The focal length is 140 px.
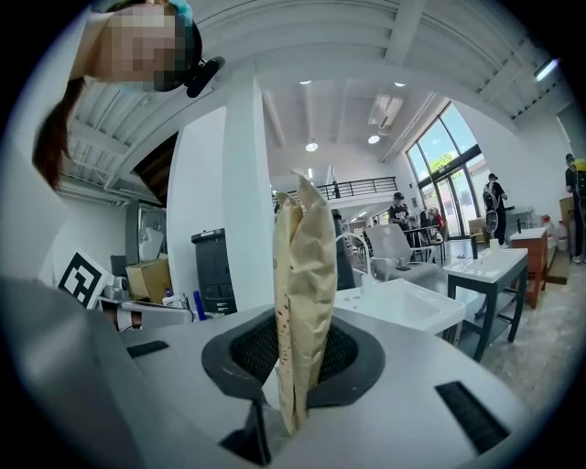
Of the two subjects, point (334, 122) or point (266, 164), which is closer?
point (266, 164)

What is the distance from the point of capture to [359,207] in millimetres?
5666

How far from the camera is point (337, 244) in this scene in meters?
0.976

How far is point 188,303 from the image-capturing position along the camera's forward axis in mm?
644

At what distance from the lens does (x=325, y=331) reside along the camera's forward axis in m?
0.070

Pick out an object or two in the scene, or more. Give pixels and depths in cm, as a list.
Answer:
- flat brown paper packet (305, 294): 7.2 cm

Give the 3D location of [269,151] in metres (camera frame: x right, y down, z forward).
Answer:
(-1.141, -3.805, 5.652)

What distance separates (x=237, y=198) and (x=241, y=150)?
0.292 metres

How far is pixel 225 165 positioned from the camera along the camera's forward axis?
2.272 feet

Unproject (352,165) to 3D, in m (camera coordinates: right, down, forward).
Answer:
(2.675, -3.233, 5.694)

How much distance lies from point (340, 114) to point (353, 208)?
149.06 inches

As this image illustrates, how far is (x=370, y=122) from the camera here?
3968mm

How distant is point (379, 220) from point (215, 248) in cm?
684.2

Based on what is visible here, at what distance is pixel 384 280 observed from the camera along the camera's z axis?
1.103 metres

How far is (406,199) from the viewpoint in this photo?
5.089m

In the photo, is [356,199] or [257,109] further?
[356,199]

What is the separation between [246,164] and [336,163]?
6.242m

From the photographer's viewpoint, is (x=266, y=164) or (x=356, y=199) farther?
(x=356, y=199)
